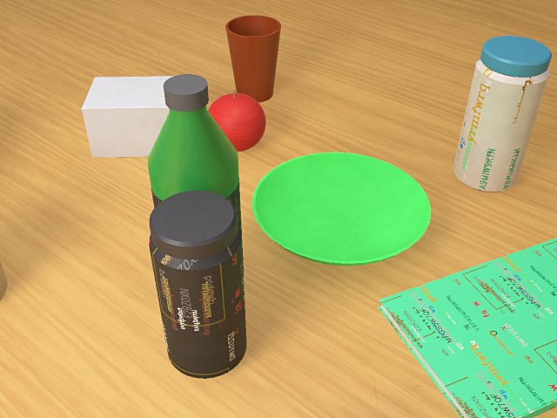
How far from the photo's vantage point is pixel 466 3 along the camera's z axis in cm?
108.1

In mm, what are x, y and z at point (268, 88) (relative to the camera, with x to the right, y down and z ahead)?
(-13, -155, 801)

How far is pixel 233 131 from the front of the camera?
2.226 ft

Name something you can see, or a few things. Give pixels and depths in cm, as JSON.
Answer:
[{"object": "bowl", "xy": [341, 208], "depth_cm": 63.2}, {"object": "box", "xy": [124, 115], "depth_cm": 67.6}]

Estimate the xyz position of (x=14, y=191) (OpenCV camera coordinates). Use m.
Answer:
(-0.281, -0.019, 0.660)

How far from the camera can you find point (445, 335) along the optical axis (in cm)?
49.7

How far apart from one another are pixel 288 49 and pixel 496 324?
0.567m

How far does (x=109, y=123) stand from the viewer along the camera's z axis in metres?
0.681

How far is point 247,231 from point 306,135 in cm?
18.7

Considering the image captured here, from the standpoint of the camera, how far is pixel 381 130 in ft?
2.482

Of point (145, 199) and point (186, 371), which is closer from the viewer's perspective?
point (186, 371)

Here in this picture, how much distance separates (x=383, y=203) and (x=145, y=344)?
10.84 inches

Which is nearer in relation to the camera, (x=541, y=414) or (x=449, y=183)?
(x=541, y=414)

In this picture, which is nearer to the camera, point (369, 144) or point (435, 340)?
point (435, 340)

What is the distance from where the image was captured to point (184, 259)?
39.5cm

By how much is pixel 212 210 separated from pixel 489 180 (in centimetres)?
35.0

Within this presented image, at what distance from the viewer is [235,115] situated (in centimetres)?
67.6

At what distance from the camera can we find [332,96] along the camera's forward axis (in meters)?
0.822
